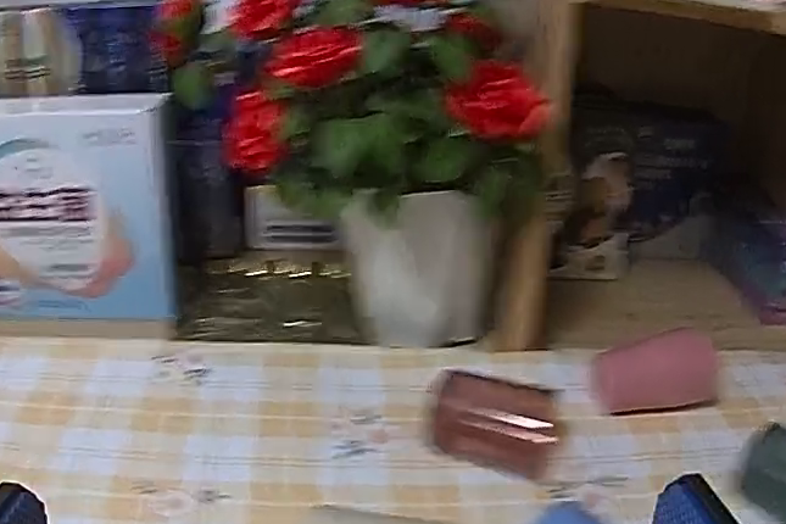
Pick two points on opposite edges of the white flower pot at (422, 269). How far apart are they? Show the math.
Real size ~ 13.8 cm
Opposite edges: (349, 270), (491, 268)
Apparent size = sqrt((491 - 349)**2 + (270 - 268)**2) = 142 px
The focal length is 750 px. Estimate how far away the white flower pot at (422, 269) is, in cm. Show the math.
Distance = focal length * real size / apparent size = 750 * 13.8 / 142 = 72.9 cm
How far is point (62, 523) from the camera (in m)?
0.492
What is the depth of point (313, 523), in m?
0.444
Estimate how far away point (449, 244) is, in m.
0.684
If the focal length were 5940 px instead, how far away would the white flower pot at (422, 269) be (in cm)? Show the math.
Distance = focal length * real size / apparent size = 5940 * 13.8 / 142 = 577.3 cm
